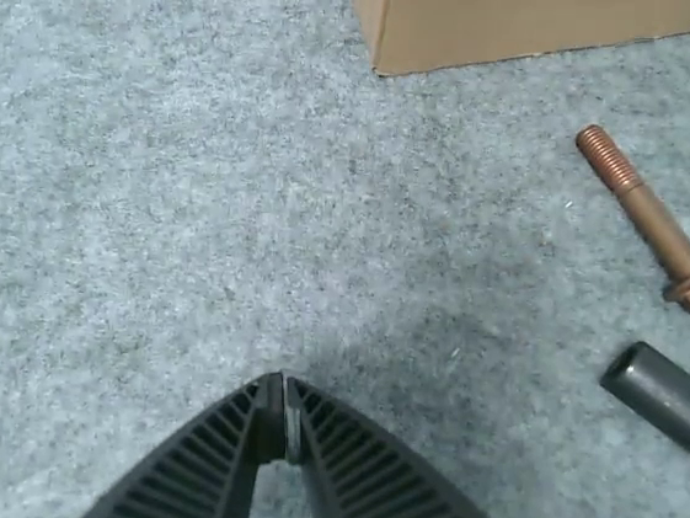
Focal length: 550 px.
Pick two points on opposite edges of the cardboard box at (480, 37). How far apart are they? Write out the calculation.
Real size ~ 12.4 cm
Opposite edges: (364, 37), (657, 37)
Apparent size = 657 - 364 = 293 px
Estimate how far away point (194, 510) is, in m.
0.091
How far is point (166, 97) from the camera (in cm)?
21.1
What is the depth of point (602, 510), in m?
0.158
